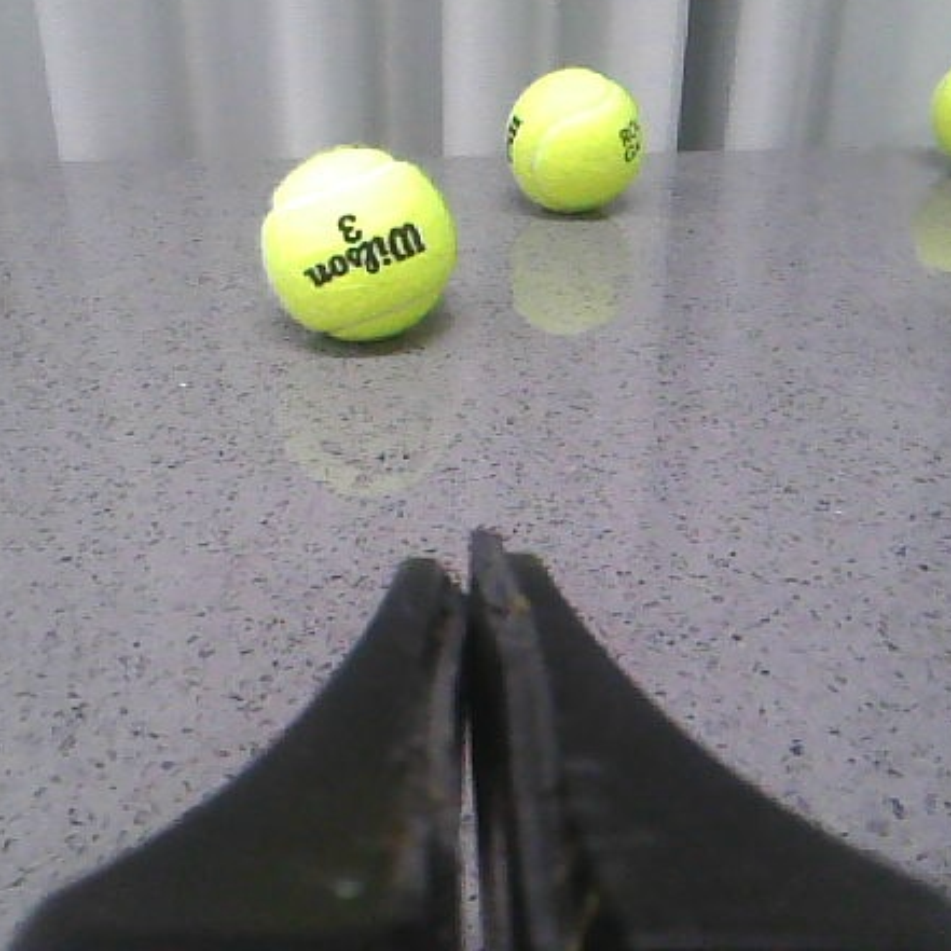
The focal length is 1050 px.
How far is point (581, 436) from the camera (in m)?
0.32
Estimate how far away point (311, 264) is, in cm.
35.1
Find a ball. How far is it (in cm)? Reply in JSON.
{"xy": [359, 233], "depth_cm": 34.7}
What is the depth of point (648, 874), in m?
0.06
